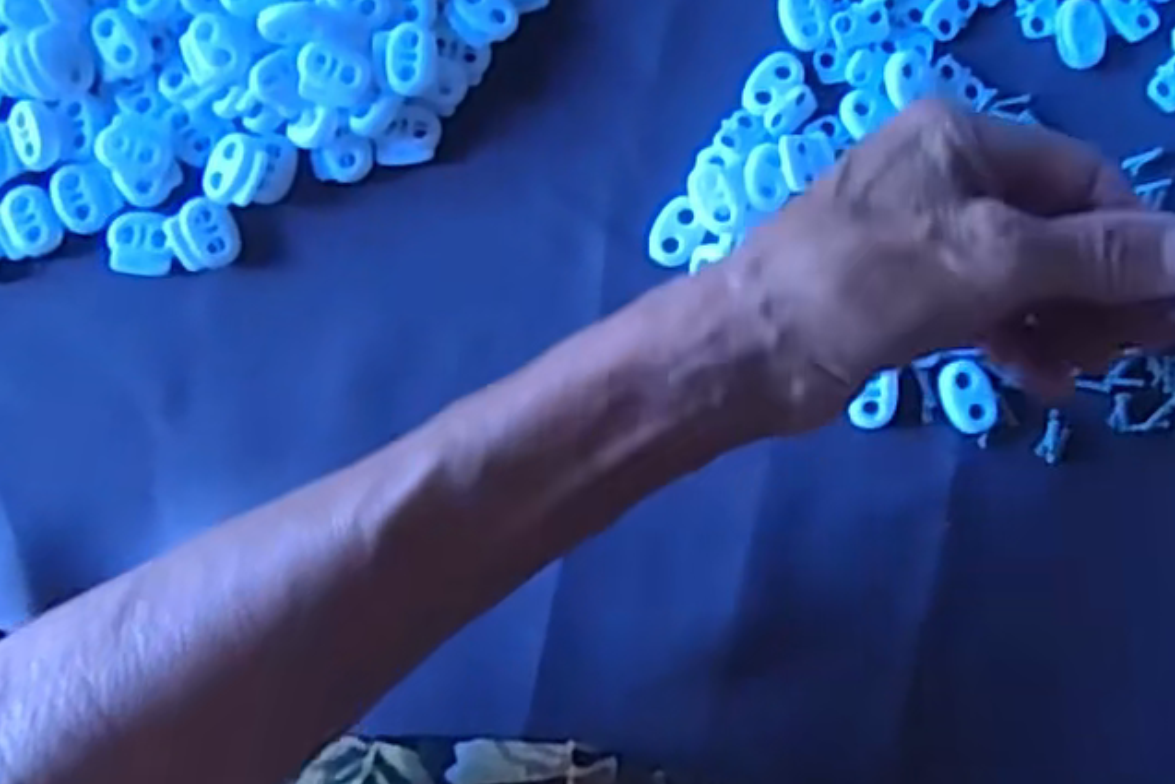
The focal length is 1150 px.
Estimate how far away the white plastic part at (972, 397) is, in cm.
35.3
